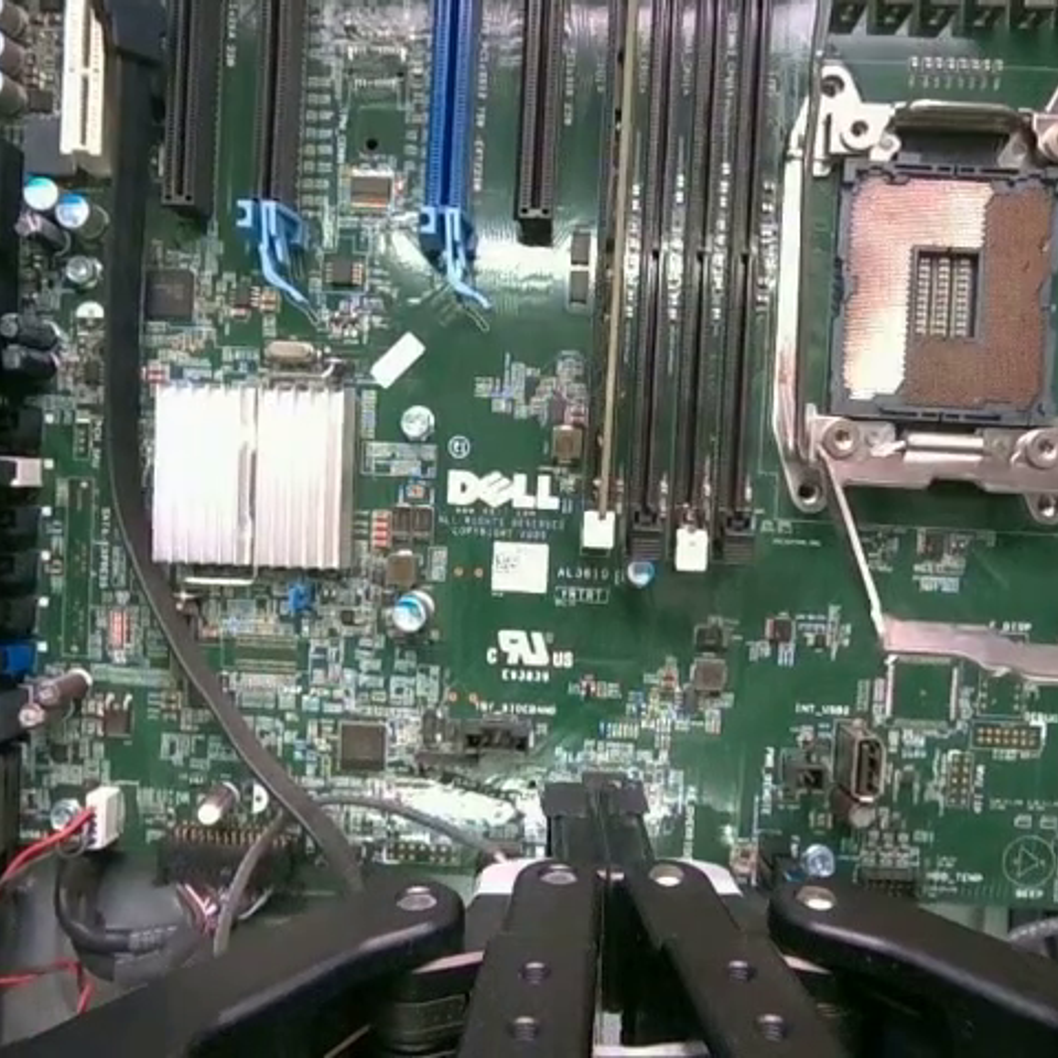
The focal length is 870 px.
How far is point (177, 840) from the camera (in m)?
0.208
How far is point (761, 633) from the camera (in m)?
0.205
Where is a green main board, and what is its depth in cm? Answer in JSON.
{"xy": [977, 814], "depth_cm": 20.5}
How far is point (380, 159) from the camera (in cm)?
20.4
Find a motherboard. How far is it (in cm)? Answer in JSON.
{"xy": [638, 373], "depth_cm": 20.0}
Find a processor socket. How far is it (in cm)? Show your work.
Position in the image: (946, 252)
Opposite edges: (941, 419), (951, 168)
Span in pixels = √((951 − 941)² + (419 − 168)²) = 251 px
Physical span ≈ 5.8 cm
Distance = focal length × physical span ÷ span in pixels = 870 × 5.8 ÷ 251 = 20.1 cm
